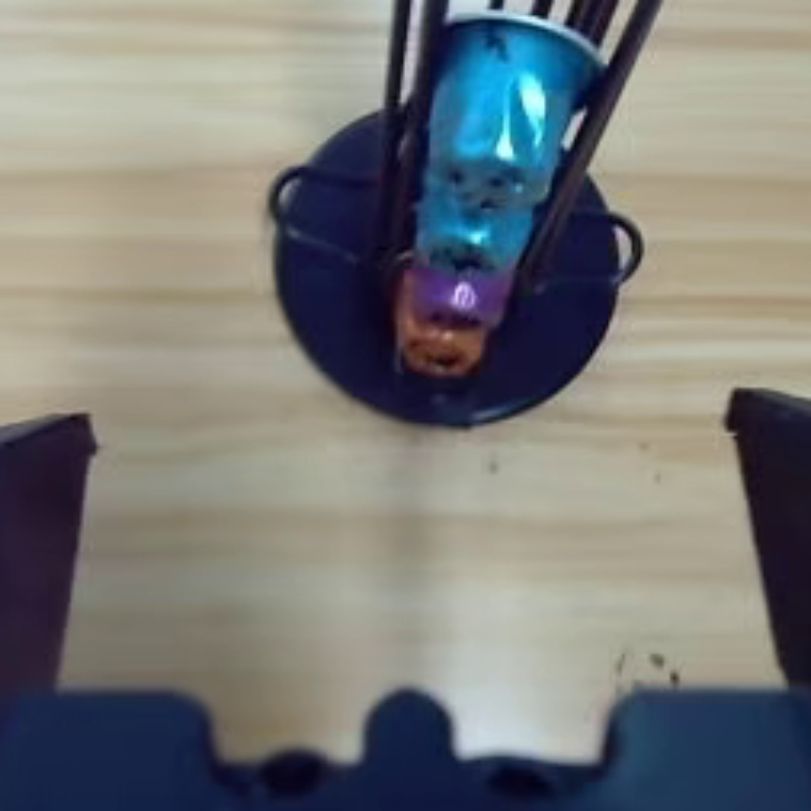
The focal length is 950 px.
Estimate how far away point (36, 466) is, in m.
0.11
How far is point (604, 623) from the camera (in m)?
0.29
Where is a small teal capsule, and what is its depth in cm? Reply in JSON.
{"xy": [517, 72], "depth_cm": 17.5}
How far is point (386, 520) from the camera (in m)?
0.29
